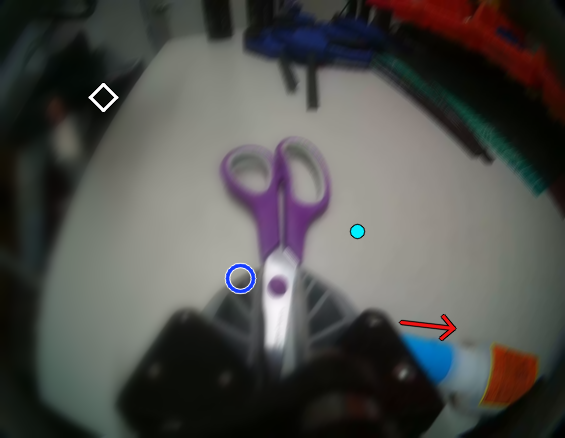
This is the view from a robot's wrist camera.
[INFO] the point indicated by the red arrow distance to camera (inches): 3.9
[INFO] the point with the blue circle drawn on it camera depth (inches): 4.1
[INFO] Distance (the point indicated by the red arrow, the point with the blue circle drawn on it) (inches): 4.6
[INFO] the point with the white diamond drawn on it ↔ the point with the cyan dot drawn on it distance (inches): 84.4
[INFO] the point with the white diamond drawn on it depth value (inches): 55.8
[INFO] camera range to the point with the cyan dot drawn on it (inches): 5.4
